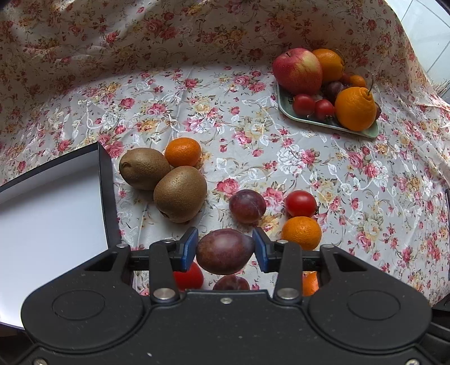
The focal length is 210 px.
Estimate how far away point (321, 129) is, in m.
0.279
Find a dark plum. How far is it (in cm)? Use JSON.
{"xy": [224, 250], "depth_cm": 12.2}
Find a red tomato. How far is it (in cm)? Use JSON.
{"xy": [188, 277], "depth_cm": 17.6}
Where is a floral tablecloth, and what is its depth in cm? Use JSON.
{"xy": [253, 146], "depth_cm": 25.8}
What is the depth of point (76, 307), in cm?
4.3
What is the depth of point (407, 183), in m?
0.249
